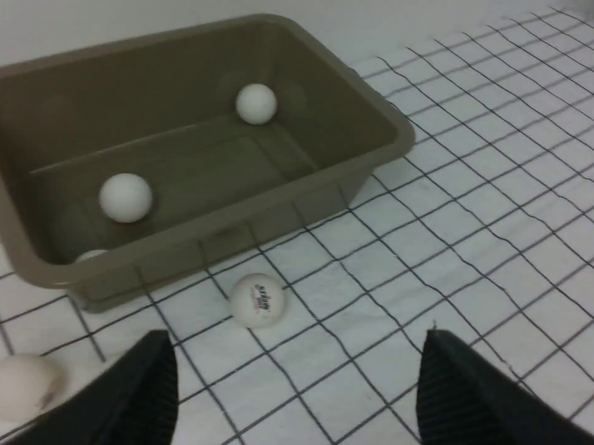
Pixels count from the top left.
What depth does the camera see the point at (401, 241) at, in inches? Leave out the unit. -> 19.1
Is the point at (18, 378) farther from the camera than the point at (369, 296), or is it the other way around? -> point at (369, 296)
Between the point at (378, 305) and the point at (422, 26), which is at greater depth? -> point at (422, 26)
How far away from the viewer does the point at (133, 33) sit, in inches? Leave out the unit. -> 19.2
